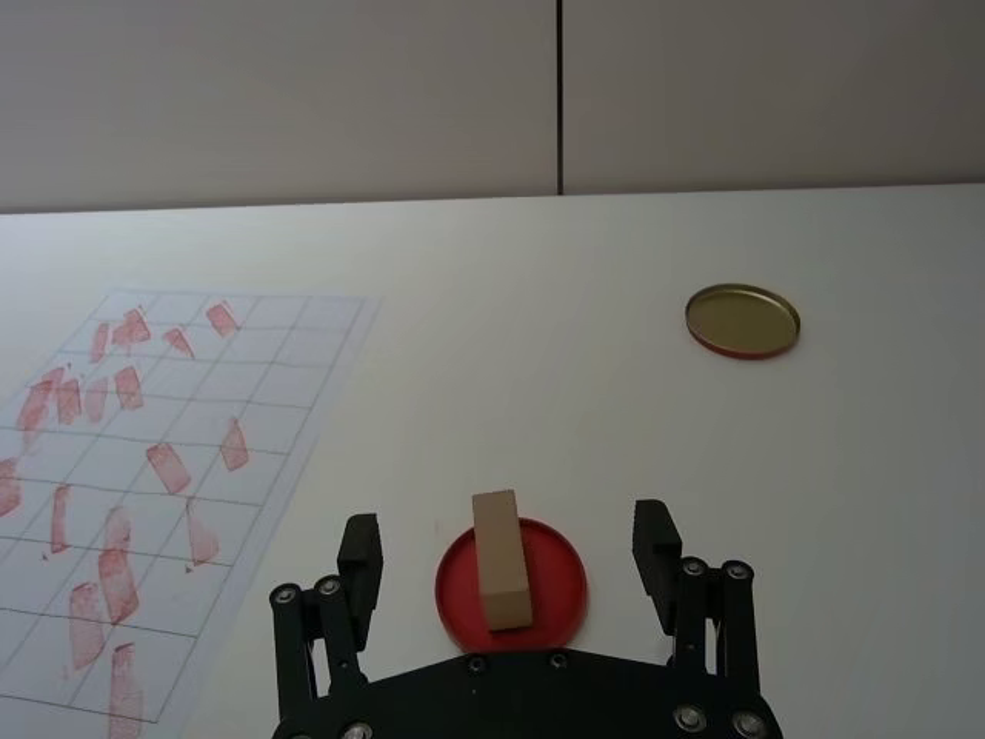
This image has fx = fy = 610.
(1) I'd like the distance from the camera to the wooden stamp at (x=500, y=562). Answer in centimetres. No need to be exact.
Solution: Roughly 23 cm.
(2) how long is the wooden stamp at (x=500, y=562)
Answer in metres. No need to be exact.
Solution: Roughly 0.05 m.
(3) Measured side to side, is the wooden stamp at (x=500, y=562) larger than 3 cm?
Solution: No.
